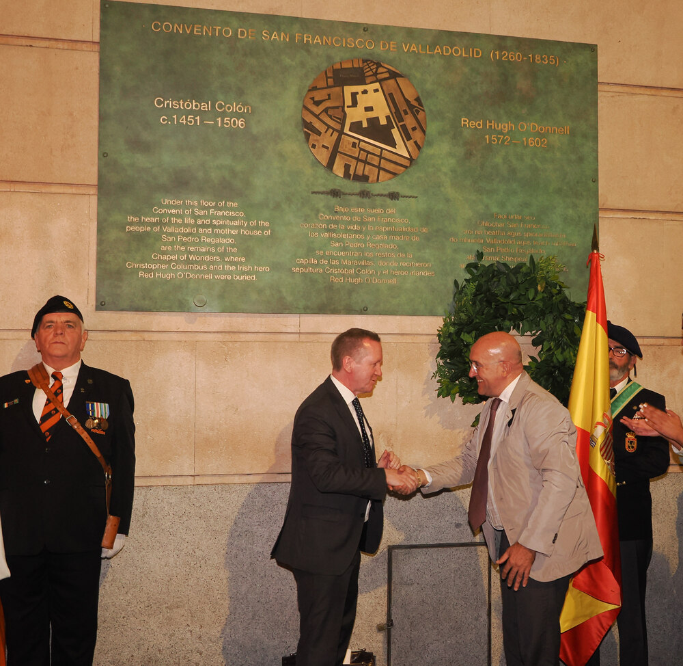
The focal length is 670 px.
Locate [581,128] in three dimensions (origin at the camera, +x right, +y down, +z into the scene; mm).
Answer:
(1622, -1378, 4535)

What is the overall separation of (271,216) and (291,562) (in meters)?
2.02

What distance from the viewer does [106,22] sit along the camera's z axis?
3.99 meters

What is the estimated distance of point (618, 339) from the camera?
402 cm

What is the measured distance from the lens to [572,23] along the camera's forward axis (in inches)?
180

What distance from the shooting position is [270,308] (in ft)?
13.5

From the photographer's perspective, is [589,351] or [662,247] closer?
[589,351]

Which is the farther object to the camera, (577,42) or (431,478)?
(577,42)

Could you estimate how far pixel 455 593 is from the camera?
4.23m

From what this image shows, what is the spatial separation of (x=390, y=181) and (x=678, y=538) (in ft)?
10.0

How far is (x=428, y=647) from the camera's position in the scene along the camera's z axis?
4176 mm

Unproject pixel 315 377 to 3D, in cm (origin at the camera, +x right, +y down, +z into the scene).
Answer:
(-16, 28, 418)

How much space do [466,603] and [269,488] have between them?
1456mm

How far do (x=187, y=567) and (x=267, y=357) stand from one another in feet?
4.35

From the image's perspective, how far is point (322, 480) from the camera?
317 cm

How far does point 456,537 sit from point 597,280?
1.82m

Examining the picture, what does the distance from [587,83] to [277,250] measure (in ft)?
7.92

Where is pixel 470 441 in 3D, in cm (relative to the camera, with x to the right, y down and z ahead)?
(74, 62, 384)

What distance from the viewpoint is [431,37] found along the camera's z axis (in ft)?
14.4

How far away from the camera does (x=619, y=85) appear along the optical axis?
15.1ft
